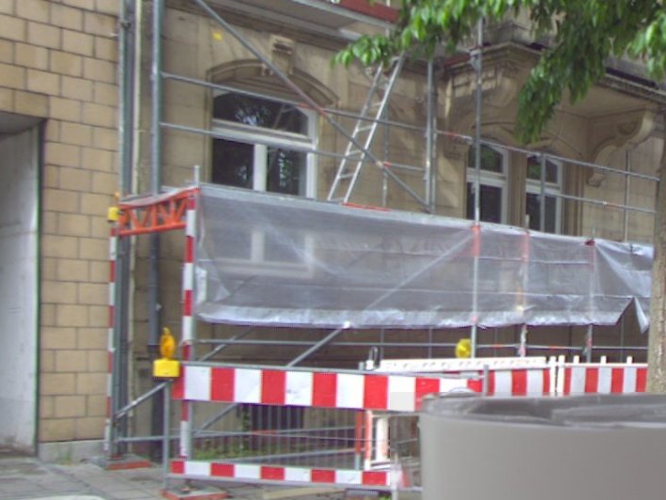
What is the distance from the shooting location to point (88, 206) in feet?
29.2

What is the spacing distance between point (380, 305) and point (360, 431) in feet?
7.96

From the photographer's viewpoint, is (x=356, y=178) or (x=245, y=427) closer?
(x=245, y=427)

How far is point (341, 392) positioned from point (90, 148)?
347 cm

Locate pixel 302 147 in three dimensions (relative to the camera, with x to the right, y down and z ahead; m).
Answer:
(-0.31, -1.09, 10.65)

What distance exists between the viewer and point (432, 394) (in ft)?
23.1

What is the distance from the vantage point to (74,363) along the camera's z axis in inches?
345

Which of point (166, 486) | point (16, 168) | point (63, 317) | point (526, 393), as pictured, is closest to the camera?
point (166, 486)

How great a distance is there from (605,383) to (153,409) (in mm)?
4325

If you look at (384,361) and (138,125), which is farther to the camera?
(384,361)

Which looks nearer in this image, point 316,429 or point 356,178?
point 316,429

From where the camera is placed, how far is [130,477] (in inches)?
312

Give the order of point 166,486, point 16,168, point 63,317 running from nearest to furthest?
point 166,486 → point 63,317 → point 16,168

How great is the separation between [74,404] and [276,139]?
353cm

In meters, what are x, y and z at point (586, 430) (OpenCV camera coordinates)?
(2.87, 1.96, 10.20)

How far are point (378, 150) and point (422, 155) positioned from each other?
0.70 metres

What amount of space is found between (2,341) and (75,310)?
1323 mm

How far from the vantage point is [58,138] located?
879cm

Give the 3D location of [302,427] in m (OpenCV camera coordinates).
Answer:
(-0.32, 1.85, 10.04)

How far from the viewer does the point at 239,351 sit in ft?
32.1

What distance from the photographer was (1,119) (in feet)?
29.5

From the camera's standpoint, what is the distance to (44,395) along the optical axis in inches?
336

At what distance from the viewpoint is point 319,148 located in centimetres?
1064
